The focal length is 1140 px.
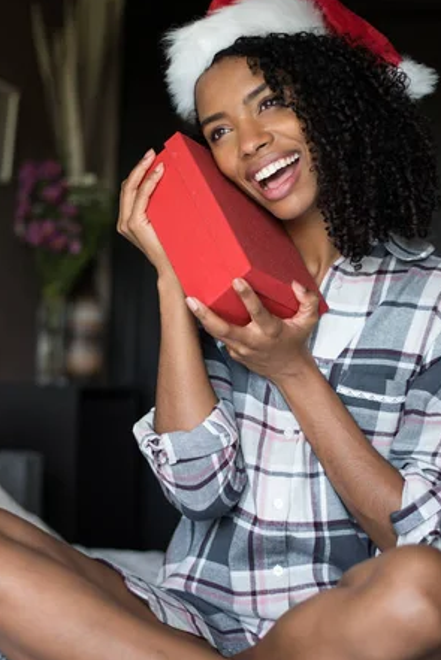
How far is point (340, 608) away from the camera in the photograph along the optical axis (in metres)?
1.04

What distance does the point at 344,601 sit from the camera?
105 cm

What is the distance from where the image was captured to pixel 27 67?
3.48 m

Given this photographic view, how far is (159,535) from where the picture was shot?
134 inches

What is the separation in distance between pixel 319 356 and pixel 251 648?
0.39 meters

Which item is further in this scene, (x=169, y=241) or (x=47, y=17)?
(x=47, y=17)

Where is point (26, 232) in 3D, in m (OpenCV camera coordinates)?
(-0.57, -0.29, 3.35)

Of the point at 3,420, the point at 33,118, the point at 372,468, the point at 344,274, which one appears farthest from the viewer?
the point at 33,118

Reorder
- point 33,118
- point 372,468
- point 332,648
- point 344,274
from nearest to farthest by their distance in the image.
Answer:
point 332,648 → point 372,468 → point 344,274 → point 33,118

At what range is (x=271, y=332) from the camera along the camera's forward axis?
1.26 metres

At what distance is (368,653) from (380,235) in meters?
0.63

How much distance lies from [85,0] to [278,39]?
2511 millimetres

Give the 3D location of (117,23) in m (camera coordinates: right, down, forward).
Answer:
(-0.34, -1.01, 3.78)

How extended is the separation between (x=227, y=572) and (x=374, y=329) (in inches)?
13.7

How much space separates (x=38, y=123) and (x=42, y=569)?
103 inches

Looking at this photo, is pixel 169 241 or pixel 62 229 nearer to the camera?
pixel 169 241

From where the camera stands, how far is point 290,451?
1395 millimetres

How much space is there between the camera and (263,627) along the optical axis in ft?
4.41

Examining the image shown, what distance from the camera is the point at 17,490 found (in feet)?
8.52

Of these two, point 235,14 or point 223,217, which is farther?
point 235,14

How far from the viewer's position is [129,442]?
10.6ft

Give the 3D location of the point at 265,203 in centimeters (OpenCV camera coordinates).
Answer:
(6, -16, 148)

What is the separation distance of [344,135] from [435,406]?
14.8 inches
